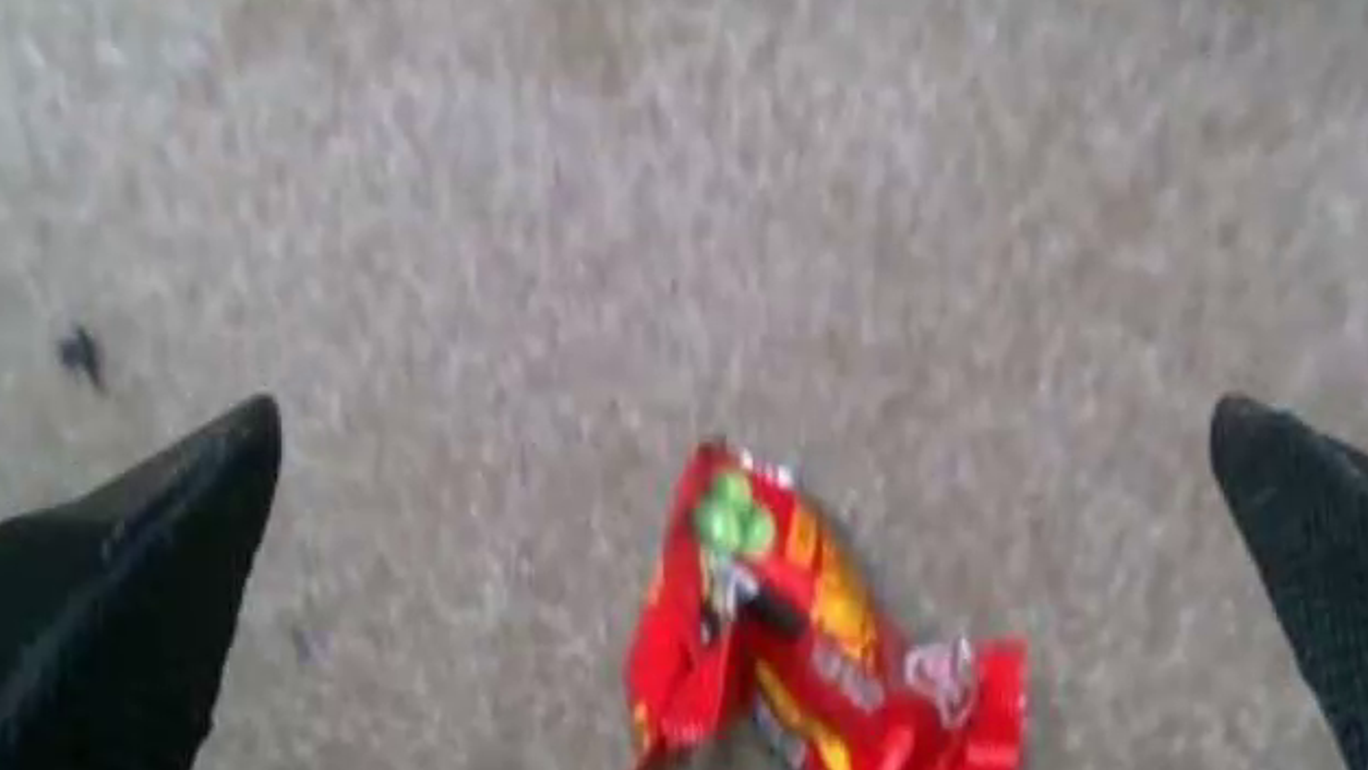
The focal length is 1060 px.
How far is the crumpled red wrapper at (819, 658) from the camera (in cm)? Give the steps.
True size ≈ 7.5 cm
Edge pixels: (638, 620), (1029, 703)
Size in pixels = √((1029 - 638)² + (703 - 620)²) = 400 px
Distance = focal length × true size / size in pixels = 1060 × 7.5 / 400 = 19.9 cm
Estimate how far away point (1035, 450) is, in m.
0.22
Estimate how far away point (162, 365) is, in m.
0.25
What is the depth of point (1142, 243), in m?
0.24
